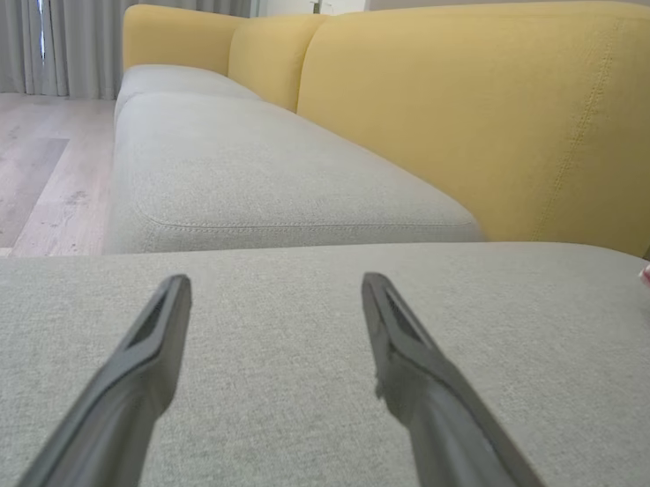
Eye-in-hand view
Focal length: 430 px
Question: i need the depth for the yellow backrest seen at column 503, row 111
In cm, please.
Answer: I'd say 73.6 centimetres.

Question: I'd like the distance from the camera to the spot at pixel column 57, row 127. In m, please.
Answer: 2.124 metres or so.

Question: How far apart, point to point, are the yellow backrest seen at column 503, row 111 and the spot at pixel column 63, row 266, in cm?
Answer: Around 69.0 centimetres.

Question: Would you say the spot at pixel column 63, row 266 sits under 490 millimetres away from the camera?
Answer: yes

